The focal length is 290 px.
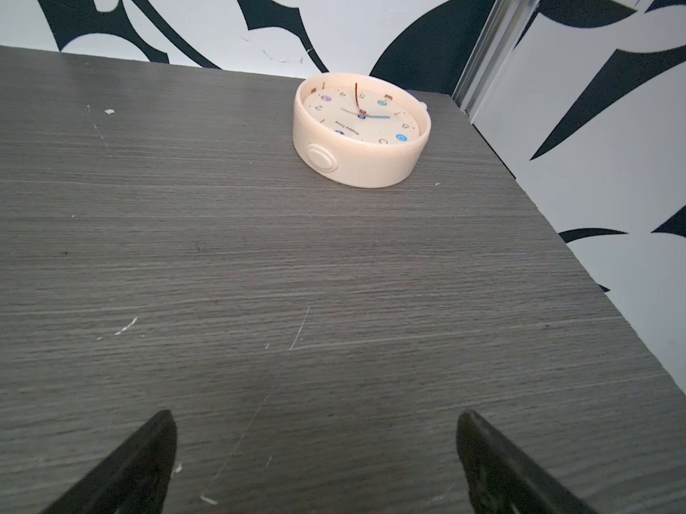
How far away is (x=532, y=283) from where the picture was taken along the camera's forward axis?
23.3 centimetres

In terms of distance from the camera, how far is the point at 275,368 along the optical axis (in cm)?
15.0

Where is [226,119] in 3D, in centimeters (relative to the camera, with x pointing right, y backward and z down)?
(-12.0, -28.7, -13.2)

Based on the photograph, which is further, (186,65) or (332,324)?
(186,65)

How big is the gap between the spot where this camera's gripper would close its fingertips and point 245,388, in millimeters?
64

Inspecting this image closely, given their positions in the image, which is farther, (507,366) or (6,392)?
(507,366)

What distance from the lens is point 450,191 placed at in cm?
28.6

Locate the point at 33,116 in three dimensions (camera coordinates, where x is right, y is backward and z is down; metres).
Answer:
(-0.269, -0.232, -0.115)

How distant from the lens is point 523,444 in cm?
15.7

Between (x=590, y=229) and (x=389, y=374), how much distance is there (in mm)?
275

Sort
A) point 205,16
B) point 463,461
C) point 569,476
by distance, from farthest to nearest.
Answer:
point 205,16 → point 569,476 → point 463,461

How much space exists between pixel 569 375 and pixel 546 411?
0.035 meters

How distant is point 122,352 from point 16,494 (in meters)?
0.056

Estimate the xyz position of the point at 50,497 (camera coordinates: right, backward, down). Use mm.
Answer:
(-113, -104, 87)

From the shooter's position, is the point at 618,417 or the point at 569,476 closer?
the point at 569,476

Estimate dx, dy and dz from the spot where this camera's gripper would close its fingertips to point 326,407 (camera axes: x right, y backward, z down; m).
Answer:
(-0.002, -0.050, 0.021)

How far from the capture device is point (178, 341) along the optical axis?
0.483 ft

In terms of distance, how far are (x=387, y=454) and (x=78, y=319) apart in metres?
0.170

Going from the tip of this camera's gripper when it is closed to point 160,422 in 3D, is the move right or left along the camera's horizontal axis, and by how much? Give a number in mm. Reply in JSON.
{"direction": "left", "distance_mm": 47}

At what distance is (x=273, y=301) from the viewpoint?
0.564ft

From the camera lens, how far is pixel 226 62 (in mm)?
354

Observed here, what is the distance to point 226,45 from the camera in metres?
0.342

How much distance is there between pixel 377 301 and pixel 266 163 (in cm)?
15.3

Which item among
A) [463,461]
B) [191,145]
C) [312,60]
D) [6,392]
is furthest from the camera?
[312,60]

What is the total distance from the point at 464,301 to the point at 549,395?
67 millimetres

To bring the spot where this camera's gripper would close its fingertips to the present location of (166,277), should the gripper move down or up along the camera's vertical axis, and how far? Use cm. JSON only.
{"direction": "up", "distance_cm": 3.8}

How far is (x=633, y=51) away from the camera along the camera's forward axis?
26.5 centimetres
